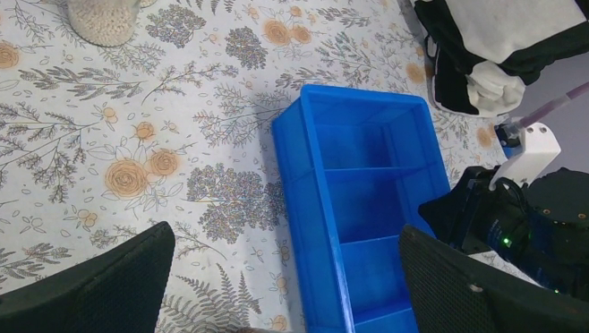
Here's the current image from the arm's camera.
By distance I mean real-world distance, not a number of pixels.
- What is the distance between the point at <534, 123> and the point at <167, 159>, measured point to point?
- 37.5 centimetres.
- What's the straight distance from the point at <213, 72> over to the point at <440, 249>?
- 40.5 centimetres.
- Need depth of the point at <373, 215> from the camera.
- 51.3 centimetres.
